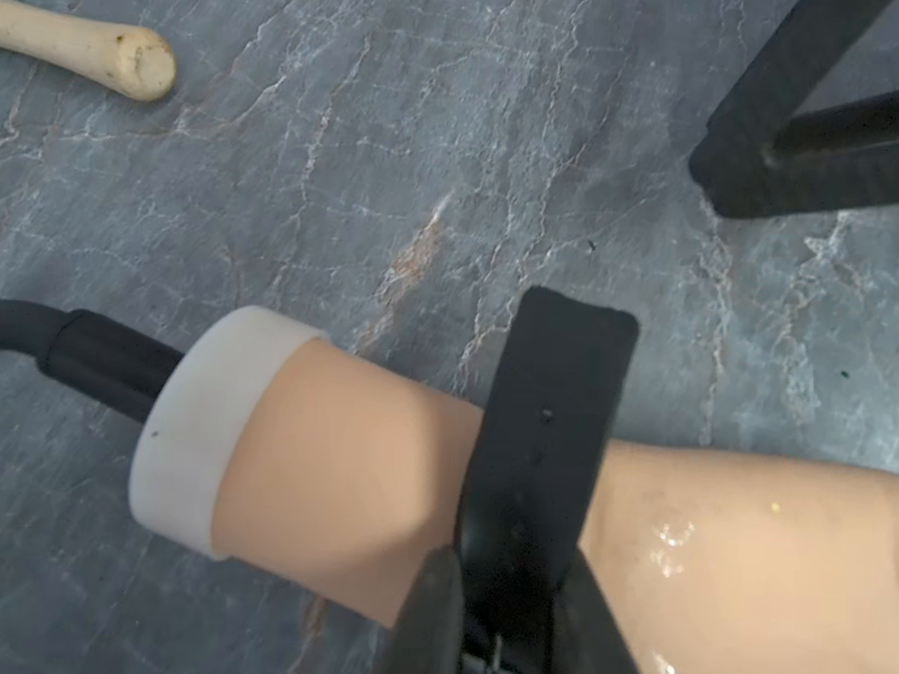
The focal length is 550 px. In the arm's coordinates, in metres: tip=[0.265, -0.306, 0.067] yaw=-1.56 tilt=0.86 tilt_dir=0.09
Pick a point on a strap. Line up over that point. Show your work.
Strap: at (547, 430)
Going straight down, the gripper lands at: (491, 579)
Offset right in the picture: about 0.011 m
Offset up in the picture: about 0.022 m
Picture right, in the arm's axes = (cos(yaw), sin(yaw)) = (cos(-1.56), sin(-1.56)) = (0.011, -1.000)
Picture up, in the arm's axes = (-sin(yaw), cos(yaw)) = (1.000, 0.011)
Move = offset right * picture right + offset up * picture up = 0.011 * (0.011, -1.000) + 0.022 * (1.000, 0.011) = (0.022, -0.011) m
Target = tip + move = (0.265, -0.306) + (0.022, -0.011) = (0.287, -0.317) m
Length of the move = sqrt(0.022^2 + (-0.011)^2) = 0.025 m
Lined up before moving (within 0.02 m)? 0.025 >= 0.02, so no
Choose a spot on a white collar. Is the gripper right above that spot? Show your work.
White collar: at (204, 430)
Going straight down, the gripper lands at: (491, 579)
Offset right in the picture: about -0.054 m
Offset up in the picture: about 0.024 m
Picture right, in the arm's axes = (cos(yaw), sin(yaw)) = (cos(-1.56), sin(-1.56)) = (0.011, -1.000)
Picture up, in the arm's axes = (-sin(yaw), cos(yaw)) = (1.000, 0.011)
Move = offset right * picture right + offset up * picture up = -0.054 * (0.011, -1.000) + 0.024 * (1.000, 0.011) = (0.023, 0.054) m
Target = tip + move = (0.265, -0.306) + (0.023, 0.054) = (0.288, -0.252) m
Length of the move = sqrt(0.023^2 + 0.054^2) = 0.059 m
Lined up (within 0.02 m)? 0.059 >= 0.02, so no
